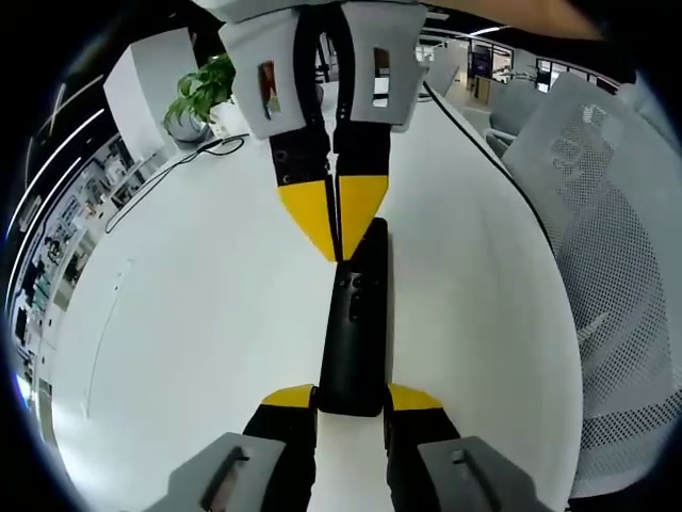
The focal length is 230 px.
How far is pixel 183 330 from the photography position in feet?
0.545

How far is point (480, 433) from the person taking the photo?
0.099 metres

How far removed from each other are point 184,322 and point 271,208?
0.160 m

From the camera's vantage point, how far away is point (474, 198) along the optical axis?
0.216 meters

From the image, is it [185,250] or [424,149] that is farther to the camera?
[424,149]

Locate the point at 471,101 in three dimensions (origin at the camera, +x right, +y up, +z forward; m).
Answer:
(0.883, 1.292, 1.141)

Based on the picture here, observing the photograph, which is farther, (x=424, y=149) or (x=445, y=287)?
(x=424, y=149)

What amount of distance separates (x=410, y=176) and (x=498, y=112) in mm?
1416

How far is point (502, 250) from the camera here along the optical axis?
0.570 ft

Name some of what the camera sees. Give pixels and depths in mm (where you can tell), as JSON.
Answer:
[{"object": "white table", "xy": [203, 319], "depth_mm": 170}, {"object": "dark cable", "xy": [161, 176]}]

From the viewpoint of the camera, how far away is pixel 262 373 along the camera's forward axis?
0.140 m

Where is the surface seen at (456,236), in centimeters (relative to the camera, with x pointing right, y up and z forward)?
(9.4, 3.5, 18.9)

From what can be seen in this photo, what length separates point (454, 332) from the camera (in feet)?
0.465

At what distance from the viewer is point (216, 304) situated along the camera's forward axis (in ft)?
0.584

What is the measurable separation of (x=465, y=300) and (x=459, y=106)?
1631 mm

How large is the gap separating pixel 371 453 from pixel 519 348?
0.125m

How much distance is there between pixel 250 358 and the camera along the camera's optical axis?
0.147m

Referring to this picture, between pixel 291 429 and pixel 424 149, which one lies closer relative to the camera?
pixel 291 429
